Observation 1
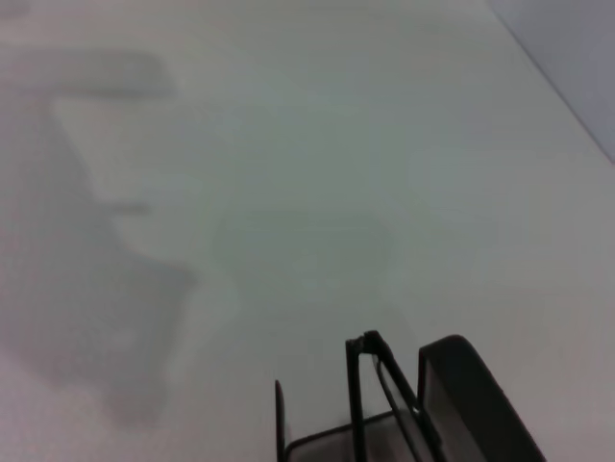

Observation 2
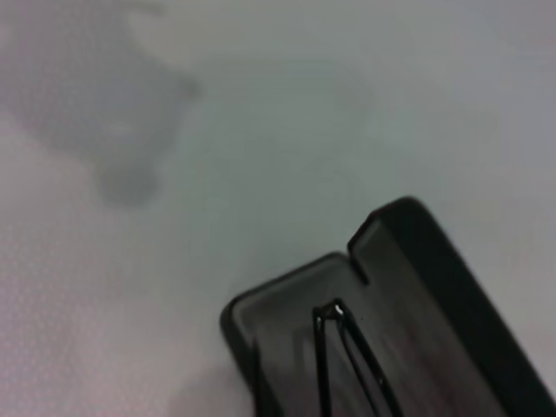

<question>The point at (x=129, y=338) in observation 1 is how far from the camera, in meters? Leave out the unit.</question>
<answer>0.263</answer>
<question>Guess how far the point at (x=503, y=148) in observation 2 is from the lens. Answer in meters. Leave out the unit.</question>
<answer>0.262</answer>
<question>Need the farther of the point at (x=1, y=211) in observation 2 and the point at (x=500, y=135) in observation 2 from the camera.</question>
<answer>point at (x=500, y=135) in observation 2</answer>
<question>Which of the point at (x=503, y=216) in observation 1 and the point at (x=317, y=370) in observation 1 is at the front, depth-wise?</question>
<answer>point at (x=317, y=370) in observation 1</answer>
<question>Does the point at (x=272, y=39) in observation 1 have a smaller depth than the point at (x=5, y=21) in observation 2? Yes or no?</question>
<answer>No</answer>
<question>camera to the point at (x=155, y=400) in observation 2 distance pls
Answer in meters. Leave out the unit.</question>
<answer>0.166</answer>
